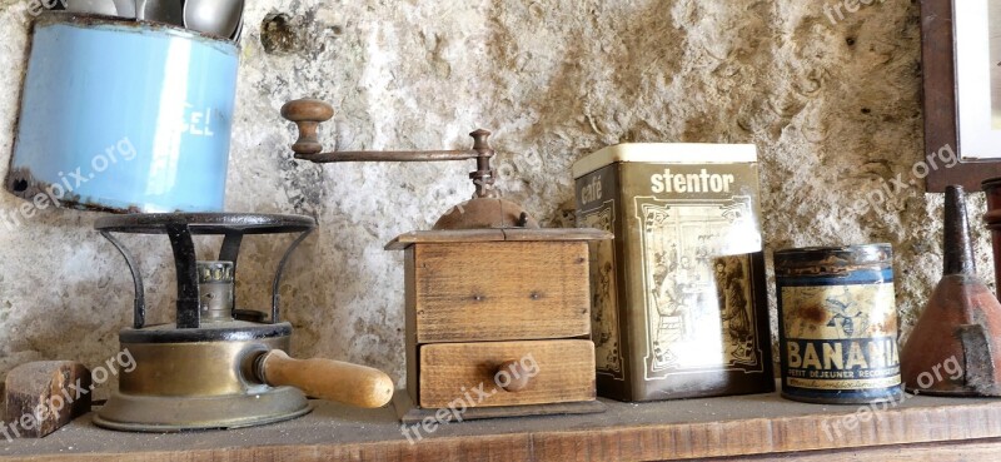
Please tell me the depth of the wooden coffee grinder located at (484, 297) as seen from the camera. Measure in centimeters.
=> 75.7 cm
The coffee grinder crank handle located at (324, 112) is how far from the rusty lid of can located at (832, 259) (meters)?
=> 0.367 m
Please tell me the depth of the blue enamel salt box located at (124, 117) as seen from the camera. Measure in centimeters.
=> 82.5 cm
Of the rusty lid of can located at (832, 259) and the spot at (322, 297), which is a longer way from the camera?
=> the spot at (322, 297)
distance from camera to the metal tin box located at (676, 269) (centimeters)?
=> 82.6 cm
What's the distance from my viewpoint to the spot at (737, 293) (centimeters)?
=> 84.2 cm
